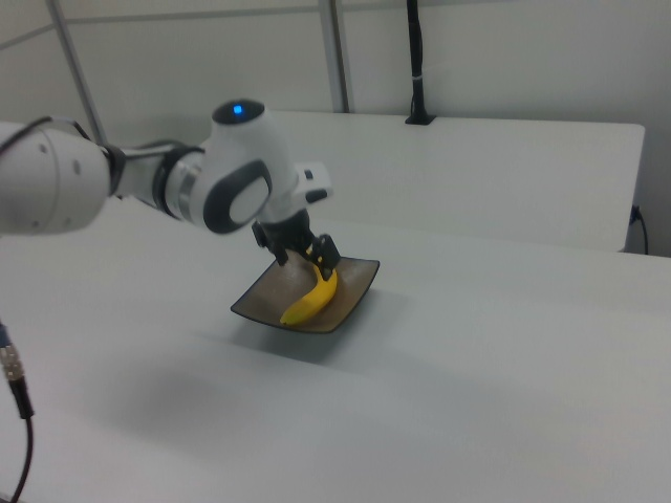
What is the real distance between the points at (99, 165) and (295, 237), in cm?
37.6
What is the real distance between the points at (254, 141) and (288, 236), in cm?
18.9
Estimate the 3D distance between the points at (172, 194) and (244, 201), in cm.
9.4
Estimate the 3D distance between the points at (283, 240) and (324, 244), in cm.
6.3
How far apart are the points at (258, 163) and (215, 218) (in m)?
0.09
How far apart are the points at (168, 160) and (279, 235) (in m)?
0.21
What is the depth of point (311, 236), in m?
0.99
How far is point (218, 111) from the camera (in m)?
0.81
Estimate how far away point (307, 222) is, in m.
0.97
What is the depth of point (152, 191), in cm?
84.0
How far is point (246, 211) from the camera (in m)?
0.82
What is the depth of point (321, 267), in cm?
101.3
